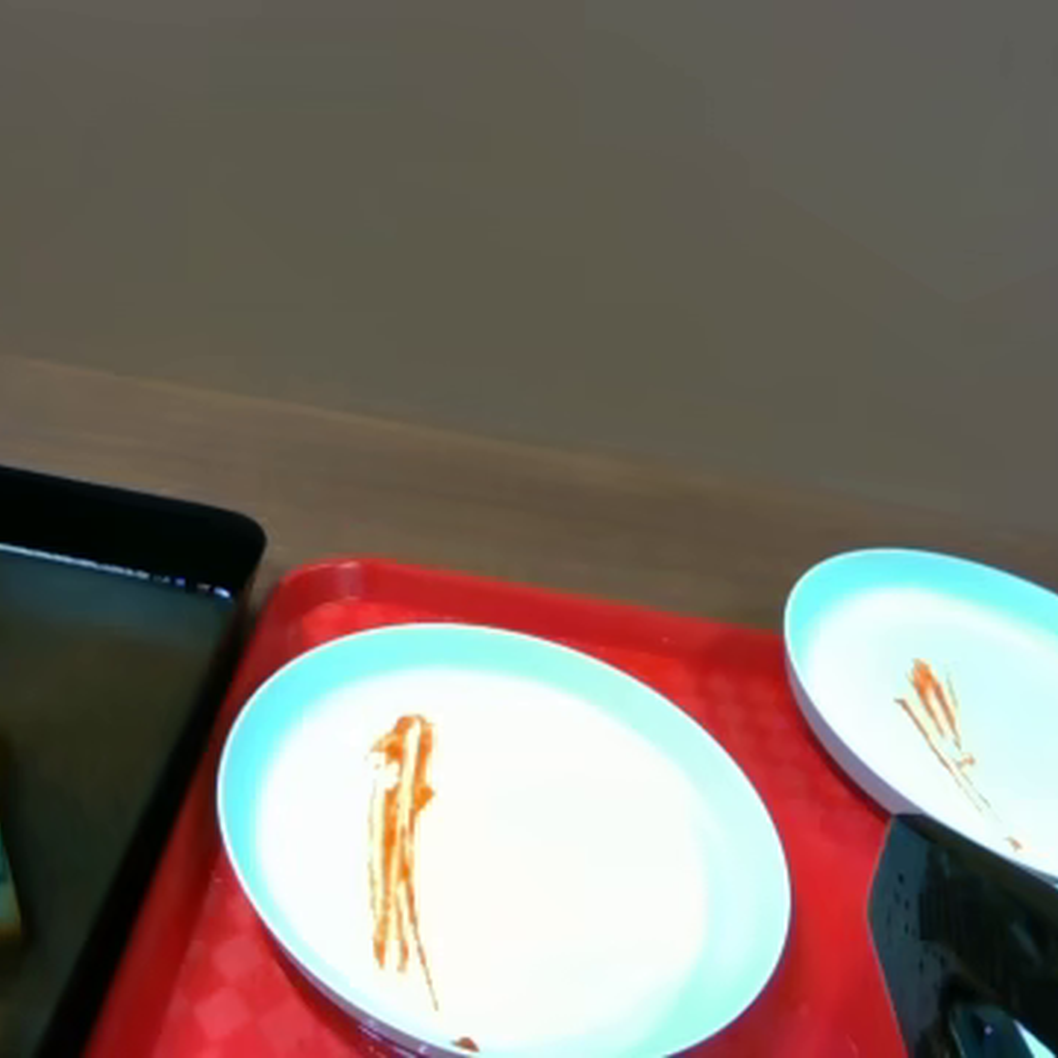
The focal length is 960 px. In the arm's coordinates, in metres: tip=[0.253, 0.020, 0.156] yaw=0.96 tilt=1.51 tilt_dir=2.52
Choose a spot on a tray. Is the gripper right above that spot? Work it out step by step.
Tray: pixel (204, 1000)
Where the gripper would land: below the picture
Error right in the picture ≈ -0.026 m
Error up in the picture ≈ 0.093 m
Picture right, in the arm's axes = (cos(yaw), sin(yaw)) = (cos(0.96), sin(0.96)) = (0.574, 0.819)
Picture up, in the arm's axes = (-sin(yaw), cos(yaw)) = (-0.819, 0.574)
Move = error right × picture right + error up × picture up = -0.026 × (0.574, 0.819) + 0.093 × (-0.819, 0.574) = (-0.091, 0.032) m
Goal = tip + move = (0.253, 0.020) + (-0.091, 0.032) = (0.162, 0.052) m
Length of the move = √((-0.091)² + 0.032²) = 0.096 m
Lined up (within 0.02 m)? 0.096 ≥ 0.02, so no
